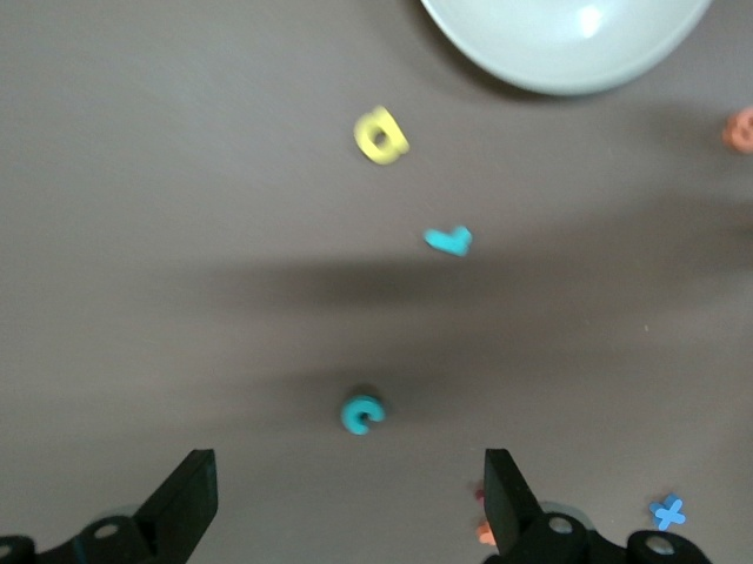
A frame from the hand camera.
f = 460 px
gripper-frame up/down to the yellow letter = 0.149m up
fingertips to the yellow letter along approach axis = 0.116m
